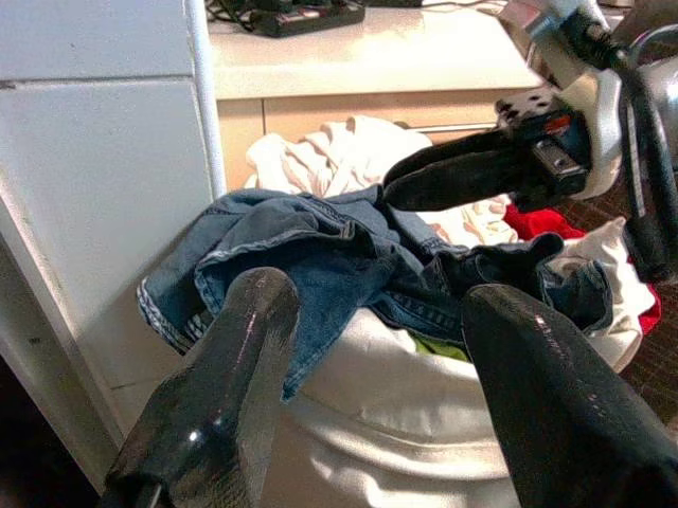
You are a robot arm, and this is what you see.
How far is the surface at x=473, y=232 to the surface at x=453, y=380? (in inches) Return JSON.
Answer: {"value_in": 10}
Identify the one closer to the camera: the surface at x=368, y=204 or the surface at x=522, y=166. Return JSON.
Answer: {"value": "surface at x=522, y=166"}
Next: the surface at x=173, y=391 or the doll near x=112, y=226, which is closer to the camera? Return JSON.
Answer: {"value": null}
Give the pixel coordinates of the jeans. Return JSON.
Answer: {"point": [318, 254]}
